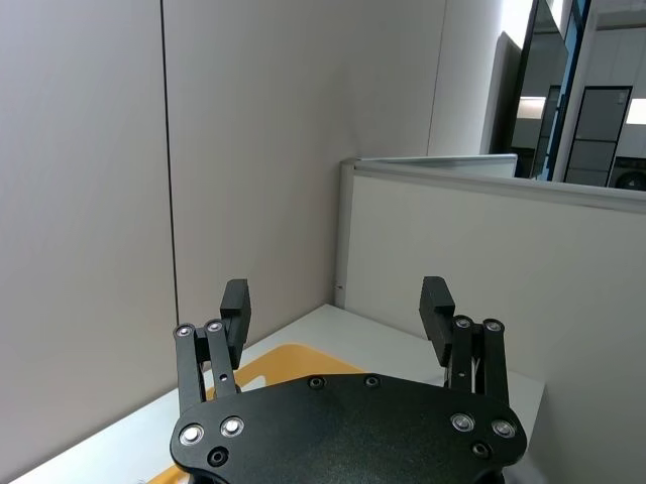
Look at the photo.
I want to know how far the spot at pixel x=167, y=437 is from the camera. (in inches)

About 22.2in from the camera.

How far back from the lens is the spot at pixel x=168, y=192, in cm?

Roughly 55.6cm.

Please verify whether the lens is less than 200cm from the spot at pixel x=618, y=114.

no

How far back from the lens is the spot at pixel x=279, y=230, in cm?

78.5cm from the camera.

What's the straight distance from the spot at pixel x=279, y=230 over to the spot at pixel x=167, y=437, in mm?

Roughly 400mm.

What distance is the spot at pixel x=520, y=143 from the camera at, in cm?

309.4cm or so.

